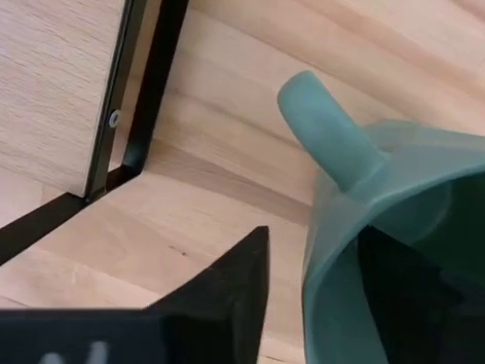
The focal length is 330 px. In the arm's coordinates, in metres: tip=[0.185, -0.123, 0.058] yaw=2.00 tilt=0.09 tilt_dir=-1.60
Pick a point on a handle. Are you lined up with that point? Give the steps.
Handle: pixel (325, 129)
Where the gripper would land: (318, 179)
Gap right in the image ≈ 0.000 m
Gap up in the image ≈ 0.038 m
Image right, in the arm's axes = (cos(yaw), sin(yaw)) = (cos(2.00), sin(2.00)) = (-0.416, 0.909)
Image up, in the arm's axes = (-sin(yaw), cos(yaw)) = (-0.909, -0.416)
Move = gap right · image right + gap up · image up = 0.000 · (-0.416, 0.909) + 0.038 · (-0.909, -0.416) = (-0.035, -0.016) m
New position = tip + move = (0.185, -0.123) + (-0.035, -0.016) = (0.150, -0.139) m
Distance to move = √((-0.035)² + (-0.016)²) = 0.038 m
Lined up (within 0.02 m)? 0.038 ≥ 0.02, so no
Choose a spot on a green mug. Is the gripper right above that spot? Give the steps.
Green mug: pixel (443, 230)
Where the gripper would land: (318, 179)
Gap right in the image ≈ 0.062 m
Gap up in the image ≈ -0.022 m
Image right, in the arm's axes = (cos(yaw), sin(yaw)) = (cos(2.00), sin(2.00)) = (-0.416, 0.909)
Image up, in the arm's axes = (-sin(yaw), cos(yaw)) = (-0.909, -0.416)
Move = gap right · image right + gap up · image up = 0.062 · (-0.416, 0.909) + (-0.022) · (-0.909, -0.416) = (-0.006, 0.066) m
New position = tip + move = (0.185, -0.123) + (-0.006, 0.066) = (0.179, -0.057) m
Distance to move = √((-0.006)² + 0.066²) = 0.066 m
Lined up (within 0.02 m)? 0.066 ≥ 0.02, so no
